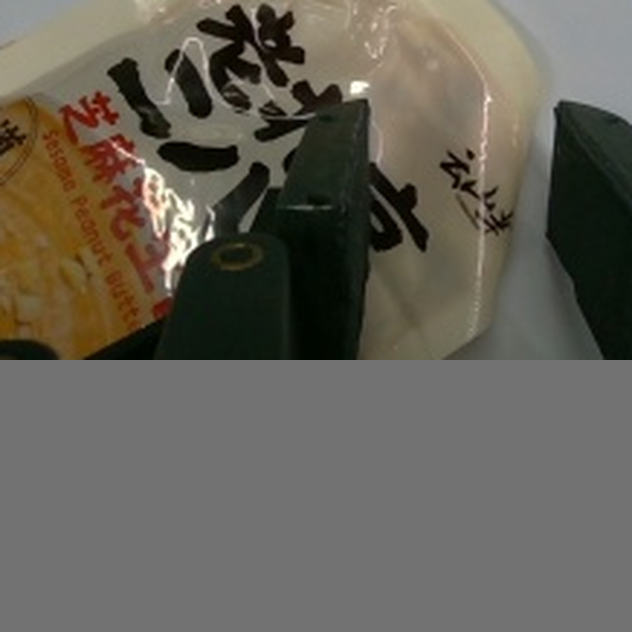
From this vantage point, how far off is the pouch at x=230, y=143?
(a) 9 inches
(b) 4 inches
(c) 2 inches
(b)
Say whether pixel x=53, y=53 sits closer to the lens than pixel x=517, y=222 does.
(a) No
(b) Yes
(a)
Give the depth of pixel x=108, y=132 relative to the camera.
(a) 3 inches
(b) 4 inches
(b)
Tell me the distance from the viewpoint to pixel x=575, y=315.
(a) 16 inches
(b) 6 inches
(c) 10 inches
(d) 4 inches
(d)
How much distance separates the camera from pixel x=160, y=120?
5 inches.
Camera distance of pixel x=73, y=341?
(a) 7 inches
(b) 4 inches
(b)
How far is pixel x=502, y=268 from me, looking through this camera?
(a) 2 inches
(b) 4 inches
(b)
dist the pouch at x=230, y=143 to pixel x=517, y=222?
2 inches.
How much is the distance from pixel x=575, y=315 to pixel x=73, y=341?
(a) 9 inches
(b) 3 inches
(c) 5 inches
(b)
